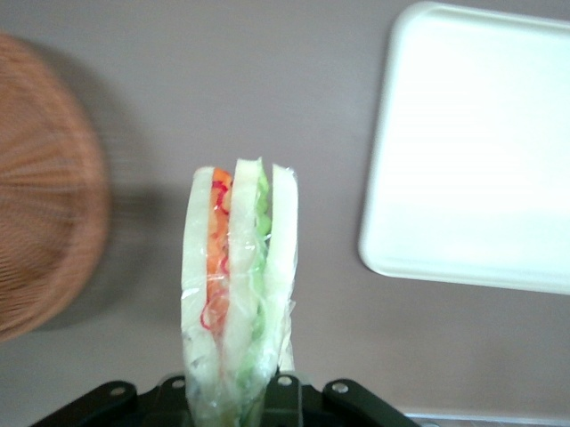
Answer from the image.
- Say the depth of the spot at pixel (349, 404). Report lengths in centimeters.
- 10.0 centimeters
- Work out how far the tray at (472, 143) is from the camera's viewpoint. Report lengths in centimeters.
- 35.2 centimeters
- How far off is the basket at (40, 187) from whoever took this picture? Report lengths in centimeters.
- 32.8 centimeters
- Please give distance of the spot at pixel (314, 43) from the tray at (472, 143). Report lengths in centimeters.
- 18.9 centimeters
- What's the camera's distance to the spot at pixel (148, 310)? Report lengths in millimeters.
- 374 millimeters
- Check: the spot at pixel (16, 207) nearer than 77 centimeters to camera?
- Yes
